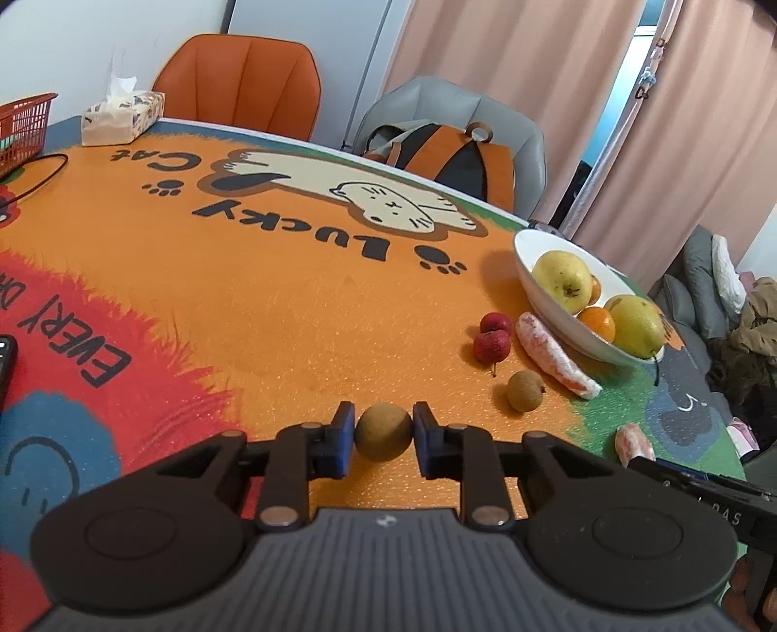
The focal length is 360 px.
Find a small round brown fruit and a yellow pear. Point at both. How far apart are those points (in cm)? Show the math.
Small round brown fruit: pixel (384, 429), depth ≈ 13.2 cm
Yellow pear: pixel (640, 336), depth ≈ 27.8 cm
Gap across the image ≈ 24.3 cm
Depth gap = 27.8 − 13.2 = 14.6 cm
Total distance = √(gap across the image² + depth gap²) = √(24.3² + 14.6²) = 28.3 cm
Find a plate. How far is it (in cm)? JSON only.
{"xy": [530, 244], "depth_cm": 36.6}
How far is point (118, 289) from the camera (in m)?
0.19
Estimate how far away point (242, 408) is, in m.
0.17
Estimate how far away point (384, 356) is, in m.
0.23
